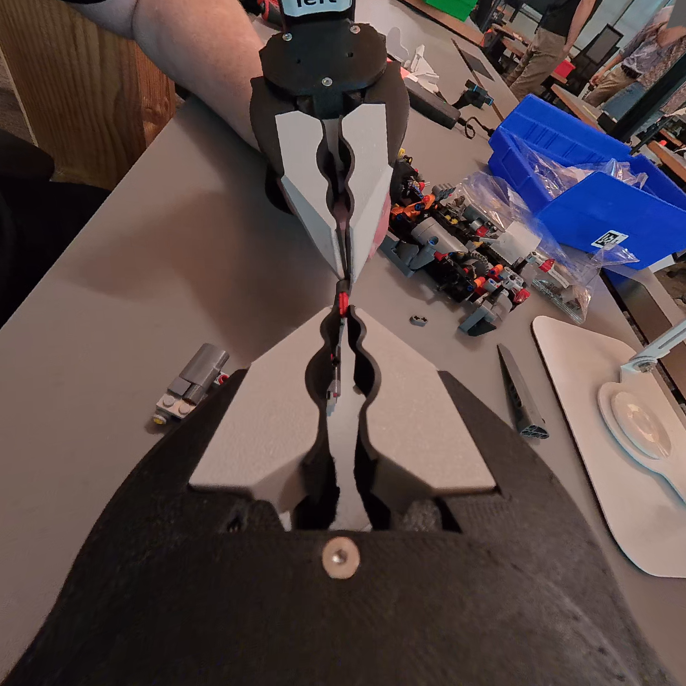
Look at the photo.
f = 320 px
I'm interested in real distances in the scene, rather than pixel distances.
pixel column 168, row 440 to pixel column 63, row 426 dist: 117 mm
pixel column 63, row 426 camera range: 147 mm
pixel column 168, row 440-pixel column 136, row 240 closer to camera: pixel column 168, row 440
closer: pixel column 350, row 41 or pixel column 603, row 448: pixel column 350, row 41
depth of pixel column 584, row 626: 43 mm
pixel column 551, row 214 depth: 420 mm
